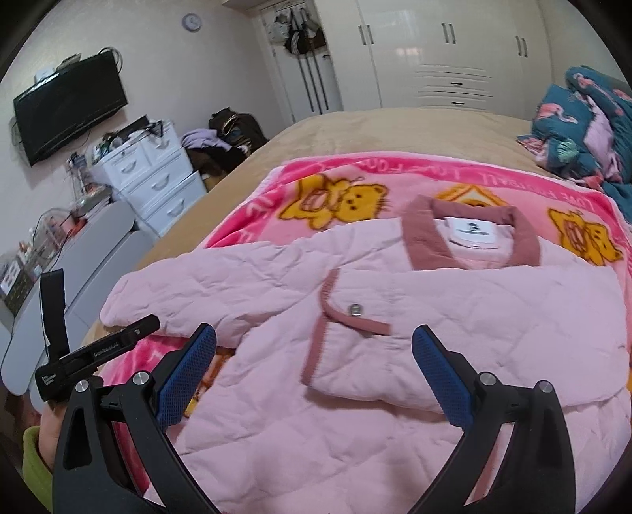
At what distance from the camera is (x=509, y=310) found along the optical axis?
188 millimetres

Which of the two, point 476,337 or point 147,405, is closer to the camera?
point 147,405

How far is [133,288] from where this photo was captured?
0.394 m

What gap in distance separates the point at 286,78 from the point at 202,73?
1348mm

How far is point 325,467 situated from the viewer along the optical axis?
0.153 m

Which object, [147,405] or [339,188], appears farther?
[339,188]

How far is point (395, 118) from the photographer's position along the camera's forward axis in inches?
41.65

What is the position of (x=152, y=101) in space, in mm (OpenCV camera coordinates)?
(-1249, -1220, 1258)

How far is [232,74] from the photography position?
197.3cm

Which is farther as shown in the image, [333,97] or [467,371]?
[333,97]

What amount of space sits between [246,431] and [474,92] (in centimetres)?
278.9

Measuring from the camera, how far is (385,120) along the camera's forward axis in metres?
1.035

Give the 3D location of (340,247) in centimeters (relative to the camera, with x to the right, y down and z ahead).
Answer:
(3.8, -1.8, 35.1)

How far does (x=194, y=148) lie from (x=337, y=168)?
4.333ft

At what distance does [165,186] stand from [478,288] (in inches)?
60.91

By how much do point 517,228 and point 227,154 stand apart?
1.689m

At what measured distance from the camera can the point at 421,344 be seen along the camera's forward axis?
0.098 meters

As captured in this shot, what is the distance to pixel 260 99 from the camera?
251.7 centimetres

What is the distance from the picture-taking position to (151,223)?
1.157 metres

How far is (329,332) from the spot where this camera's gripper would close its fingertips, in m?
0.101

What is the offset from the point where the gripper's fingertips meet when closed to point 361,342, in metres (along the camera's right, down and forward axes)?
(0.044, 0.042, 0.091)

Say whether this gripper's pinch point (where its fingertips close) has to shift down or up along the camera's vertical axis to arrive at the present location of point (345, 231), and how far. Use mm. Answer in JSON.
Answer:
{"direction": "up", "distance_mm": 81}

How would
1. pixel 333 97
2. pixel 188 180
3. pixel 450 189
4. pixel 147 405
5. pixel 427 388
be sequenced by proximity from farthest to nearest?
pixel 333 97 > pixel 188 180 > pixel 450 189 > pixel 427 388 > pixel 147 405

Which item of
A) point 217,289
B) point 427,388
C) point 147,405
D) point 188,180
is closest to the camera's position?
point 147,405

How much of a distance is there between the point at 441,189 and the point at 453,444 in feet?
1.565

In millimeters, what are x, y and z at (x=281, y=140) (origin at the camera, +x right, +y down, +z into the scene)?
(-157, -570, 1057)

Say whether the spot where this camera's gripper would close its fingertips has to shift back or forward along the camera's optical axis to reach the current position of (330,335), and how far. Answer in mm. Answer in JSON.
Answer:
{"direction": "forward", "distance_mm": 92}
